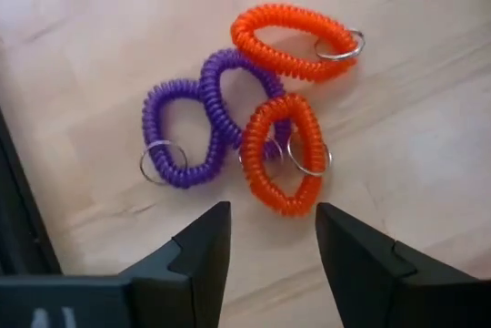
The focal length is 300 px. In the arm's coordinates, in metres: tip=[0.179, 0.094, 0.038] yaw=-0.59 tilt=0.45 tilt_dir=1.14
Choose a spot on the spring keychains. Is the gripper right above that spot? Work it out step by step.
Spring keychains: pixel (258, 137)
Spot straight below the gripper: (277, 212)
Offset right in the picture ≈ -0.010 m
Offset up in the picture ≈ 0.036 m
Picture right, in the arm's axes = (cos(yaw), sin(yaw)) = (cos(-0.59), sin(-0.59)) = (0.831, -0.556)
Picture up, in the arm's axes = (-sin(yaw), cos(yaw)) = (0.556, 0.831)
Move = offset right * picture right + offset up * picture up = -0.010 * (0.831, -0.556) + 0.036 * (0.556, 0.831) = (0.012, 0.035) m
Target = tip + move = (0.179, 0.094) + (0.012, 0.035) = (0.191, 0.129) m
Distance to move = sqrt(0.012^2 + 0.035^2) = 0.037 m
Lined up (within 0.02 m)? 0.037 >= 0.02, so no
